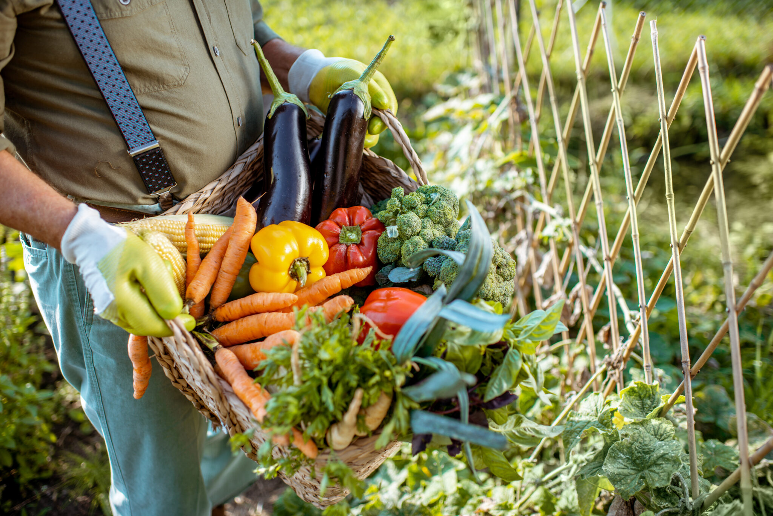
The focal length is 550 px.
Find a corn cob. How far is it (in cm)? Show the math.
Position in the image: (179, 229)
Edge pixels: (118, 224), (225, 231)
Apparent span = sqrt((225 - 118)**2 + (231 - 224)**2) = 107 px
Physical span ~ 14.1 cm
Distance from the camera = focal length * physical span / apparent span = 550 * 14.1 / 107 = 72.5 cm
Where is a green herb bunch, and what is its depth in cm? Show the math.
Position in the image: (331, 379)
Edge pixels: (257, 381), (407, 374)
Apparent span = sqrt((407 - 257)**2 + (381 - 374)**2) = 150 px
Physical span ~ 14.3 cm
Distance from the camera = focal length * physical span / apparent span = 550 * 14.3 / 150 = 52.4 cm
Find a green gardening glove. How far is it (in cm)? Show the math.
Position in the image: (122, 275)
Edge pixels: (73, 218), (171, 333)
Apparent span = sqrt((171 - 73)**2 + (333 - 218)**2) = 151 px
Physical span ~ 15.7 cm
Distance from the camera = focal length * physical span / apparent span = 550 * 15.7 / 151 = 57.2 cm
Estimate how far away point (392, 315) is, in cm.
65.0
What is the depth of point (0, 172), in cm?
58.6
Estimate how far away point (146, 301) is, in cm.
57.6
